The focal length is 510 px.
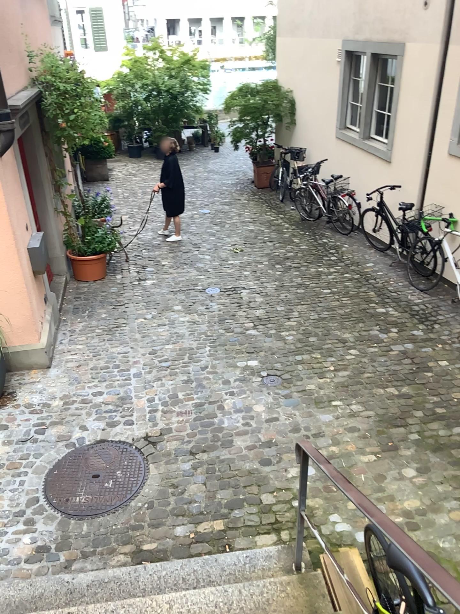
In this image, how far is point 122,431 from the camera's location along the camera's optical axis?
13.2ft

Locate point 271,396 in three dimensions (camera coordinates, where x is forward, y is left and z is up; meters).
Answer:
(4.38, -0.36, -0.82)

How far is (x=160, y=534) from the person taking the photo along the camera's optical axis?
3.13m

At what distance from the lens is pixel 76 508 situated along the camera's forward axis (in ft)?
11.0

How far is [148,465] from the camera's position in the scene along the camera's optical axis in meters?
3.69

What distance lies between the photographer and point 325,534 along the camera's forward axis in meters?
2.59

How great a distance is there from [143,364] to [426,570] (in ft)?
12.7

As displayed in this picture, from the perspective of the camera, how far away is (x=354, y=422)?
4.02m

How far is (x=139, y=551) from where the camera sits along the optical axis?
3014 millimetres

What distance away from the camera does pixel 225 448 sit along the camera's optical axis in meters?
3.81

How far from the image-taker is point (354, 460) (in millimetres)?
3623

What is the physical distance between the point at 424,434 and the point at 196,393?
73.4 inches

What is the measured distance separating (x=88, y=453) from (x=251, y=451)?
122cm

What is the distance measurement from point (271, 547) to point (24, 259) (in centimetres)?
312

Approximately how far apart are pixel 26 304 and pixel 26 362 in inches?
22.1

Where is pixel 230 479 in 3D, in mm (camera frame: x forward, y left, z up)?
(3531, -7, -1242)

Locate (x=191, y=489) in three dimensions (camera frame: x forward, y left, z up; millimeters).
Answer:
(3465, 254, -1284)

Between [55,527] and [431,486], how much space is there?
8.04 feet
